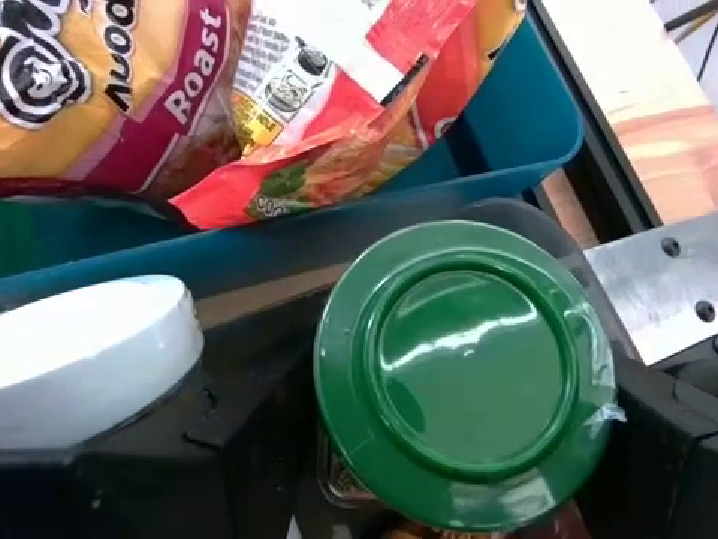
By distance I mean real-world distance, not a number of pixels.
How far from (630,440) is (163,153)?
131mm

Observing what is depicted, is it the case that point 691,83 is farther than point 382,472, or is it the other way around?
point 691,83

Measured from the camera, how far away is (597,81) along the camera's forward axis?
26.4 centimetres

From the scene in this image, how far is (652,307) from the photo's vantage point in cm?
18.8

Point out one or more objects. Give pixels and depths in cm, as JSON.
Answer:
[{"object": "blue bin", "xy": [361, 210], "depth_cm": 13.1}, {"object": "green lid", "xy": [459, 367], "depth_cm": 7.2}]

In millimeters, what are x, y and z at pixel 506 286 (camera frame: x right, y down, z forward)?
(23, 3, 76)

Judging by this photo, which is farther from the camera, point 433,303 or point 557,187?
point 557,187

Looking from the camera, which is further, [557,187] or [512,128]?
[557,187]

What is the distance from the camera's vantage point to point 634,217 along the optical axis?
20.9cm

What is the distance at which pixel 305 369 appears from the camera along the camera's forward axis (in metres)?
0.093

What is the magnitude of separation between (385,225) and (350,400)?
0.267 feet

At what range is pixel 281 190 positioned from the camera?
0.359 feet

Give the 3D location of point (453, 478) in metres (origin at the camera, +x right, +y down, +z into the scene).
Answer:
(0.013, 0.029, 0.067)

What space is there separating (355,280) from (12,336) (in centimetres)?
5.4

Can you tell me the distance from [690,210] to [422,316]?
24.2 centimetres

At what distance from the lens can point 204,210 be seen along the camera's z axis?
10.4 cm

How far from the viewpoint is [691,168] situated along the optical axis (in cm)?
25.8

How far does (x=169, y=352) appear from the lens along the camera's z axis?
0.253ft
